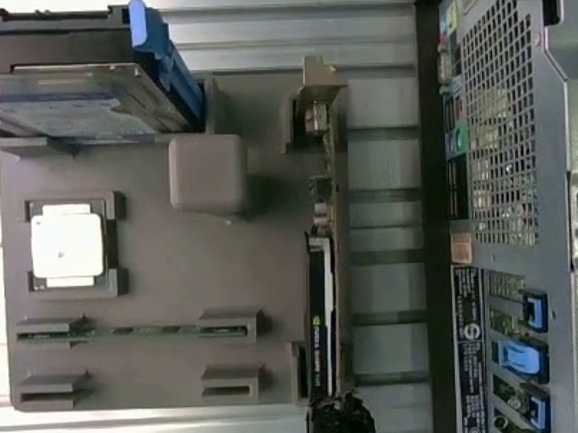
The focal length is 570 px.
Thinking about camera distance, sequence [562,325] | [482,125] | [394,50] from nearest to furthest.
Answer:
[562,325] < [482,125] < [394,50]

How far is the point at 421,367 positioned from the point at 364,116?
168 millimetres

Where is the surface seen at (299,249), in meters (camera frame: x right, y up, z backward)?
(0.007, -0.021, -0.359)

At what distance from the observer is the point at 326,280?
28.0 centimetres

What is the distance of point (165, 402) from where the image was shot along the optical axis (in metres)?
0.355

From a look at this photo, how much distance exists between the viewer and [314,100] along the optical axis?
0.893ft

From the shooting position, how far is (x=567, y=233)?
19.5 centimetres

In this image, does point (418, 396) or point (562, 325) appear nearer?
point (562, 325)

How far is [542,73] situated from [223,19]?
0.726ft

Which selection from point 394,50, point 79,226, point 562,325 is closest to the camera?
point 562,325

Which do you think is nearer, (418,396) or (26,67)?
(26,67)

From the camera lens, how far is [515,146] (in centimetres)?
24.1

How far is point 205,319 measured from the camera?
1.105 ft

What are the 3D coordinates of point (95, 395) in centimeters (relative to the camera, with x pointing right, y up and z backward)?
(-12.3, -11.4, -35.5)

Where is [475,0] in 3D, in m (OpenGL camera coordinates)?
(0.094, 0.108, -0.284)

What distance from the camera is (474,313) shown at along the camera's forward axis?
0.342 metres

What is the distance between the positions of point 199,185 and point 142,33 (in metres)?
0.057

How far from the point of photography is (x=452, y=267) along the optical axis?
13.51 inches

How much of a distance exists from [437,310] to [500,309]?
0.157 feet

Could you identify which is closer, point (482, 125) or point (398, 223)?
point (482, 125)

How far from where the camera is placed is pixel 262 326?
357 millimetres

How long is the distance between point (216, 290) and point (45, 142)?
13.2cm

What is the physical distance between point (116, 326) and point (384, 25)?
25.8cm
